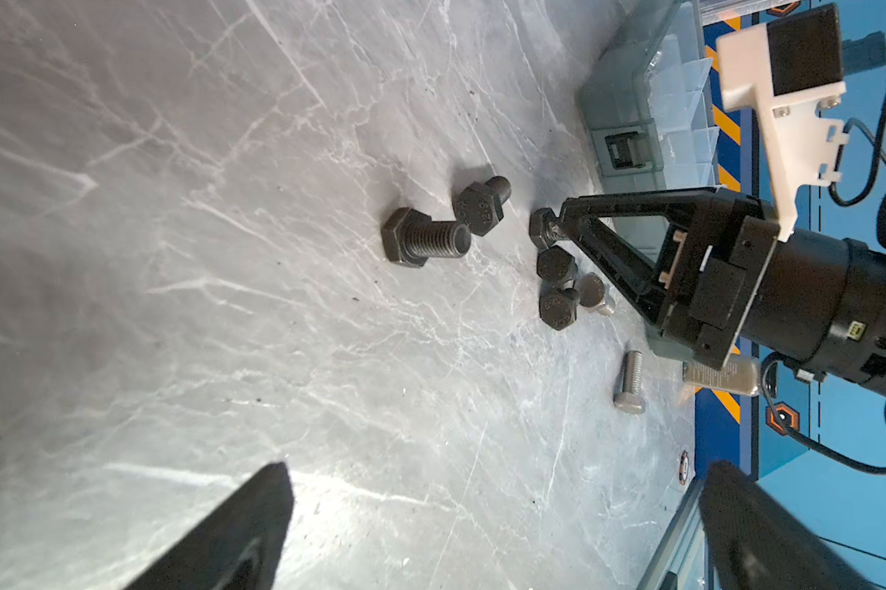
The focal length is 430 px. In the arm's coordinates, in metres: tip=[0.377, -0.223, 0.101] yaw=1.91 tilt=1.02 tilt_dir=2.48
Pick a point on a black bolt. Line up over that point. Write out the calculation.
Black bolt: at (418, 237)
Where the gripper would land: (285, 408)
Offset right in the picture ≈ 0.043 m
Offset up in the picture ≈ 0.054 m
Picture right, in the arm's axes = (cos(yaw), sin(yaw)) = (cos(1.91), sin(1.91)) = (-0.333, 0.943)
Picture up, in the arm's axes = (-sin(yaw), cos(yaw)) = (-0.943, -0.333)
Move = offset right × picture right + offset up × picture up = 0.043 × (-0.333, 0.943) + 0.054 × (-0.943, -0.333) = (-0.065, 0.023) m
Target = tip + move = (0.377, -0.223) + (-0.065, 0.023) = (0.312, -0.200) m
Distance to move = √((-0.065)² + 0.023²) = 0.069 m
Lined up before moving (within 0.02 m)? 0.069 ≥ 0.02, so no
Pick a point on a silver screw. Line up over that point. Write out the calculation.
Silver screw: at (626, 400)
Where the gripper would land: (285, 408)
Offset right in the picture ≈ 0.292 m
Offset up in the picture ≈ -0.073 m
Picture right, in the arm's axes = (cos(yaw), sin(yaw)) = (cos(1.91), sin(1.91)) = (-0.333, 0.943)
Picture up, in the arm's axes = (-sin(yaw), cos(yaw)) = (-0.943, -0.333)
Move = offset right × picture right + offset up × picture up = 0.292 × (-0.333, 0.943) + (-0.073) × (-0.943, -0.333) = (-0.028, 0.300) m
Target = tip + move = (0.377, -0.223) + (-0.028, 0.300) = (0.349, 0.077) m
Distance to move = √((-0.028)² + 0.300²) = 0.301 m
Lined up before moving (within 0.02 m)? 0.301 ≥ 0.02, so no
